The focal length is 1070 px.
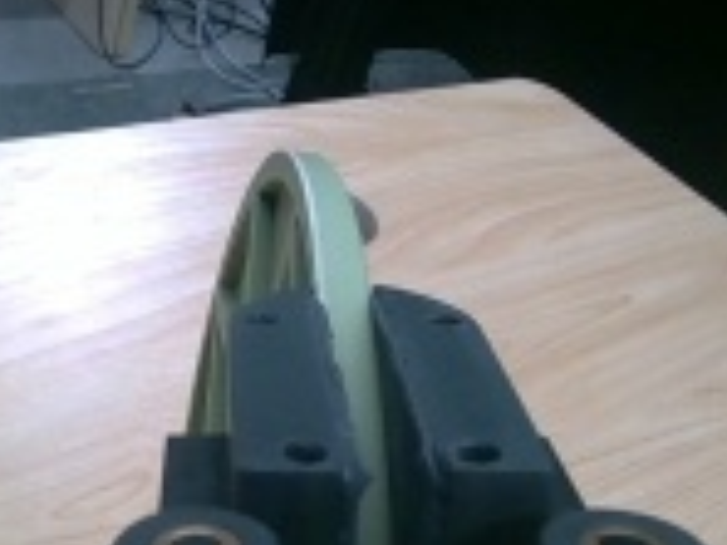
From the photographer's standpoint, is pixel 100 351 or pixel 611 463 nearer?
pixel 100 351

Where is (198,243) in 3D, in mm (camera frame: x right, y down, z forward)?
(-69, -12, 440)

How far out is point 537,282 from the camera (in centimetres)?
50.5

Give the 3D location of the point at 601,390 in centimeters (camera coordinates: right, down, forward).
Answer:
(9.7, 4.9, 45.5)

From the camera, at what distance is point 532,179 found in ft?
1.915

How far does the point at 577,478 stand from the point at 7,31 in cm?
150.7

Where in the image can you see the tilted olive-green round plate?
(272, 252)

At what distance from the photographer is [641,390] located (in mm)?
465

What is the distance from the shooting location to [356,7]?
61.52 inches

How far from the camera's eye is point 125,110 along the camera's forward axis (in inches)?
63.42

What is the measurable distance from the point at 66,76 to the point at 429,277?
1.291 meters

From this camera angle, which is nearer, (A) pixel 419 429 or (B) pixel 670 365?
(A) pixel 419 429

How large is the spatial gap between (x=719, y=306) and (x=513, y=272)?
0.366 ft

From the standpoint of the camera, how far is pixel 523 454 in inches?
3.20

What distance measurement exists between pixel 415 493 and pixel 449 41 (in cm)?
159.0

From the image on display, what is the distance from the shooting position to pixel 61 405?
1.129 ft

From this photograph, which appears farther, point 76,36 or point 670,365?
point 76,36

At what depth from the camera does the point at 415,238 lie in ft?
1.635
